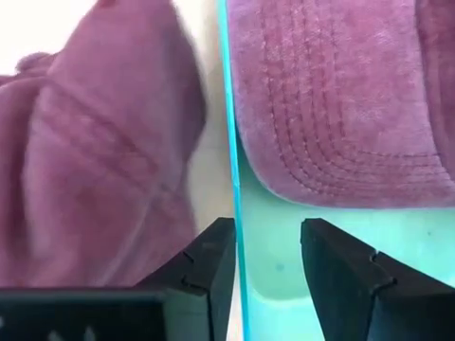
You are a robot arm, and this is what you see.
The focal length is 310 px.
The teal tray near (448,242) left of the gripper? Answer yes or no.
no
left/right distance from the fingertips to the maroon hat near (385,84)
Use meters.
right: 0.048 meters
The maroon hat near (385,84) — how far ahead of the fingertips along the approach axis? Use meters.
0.030 meters
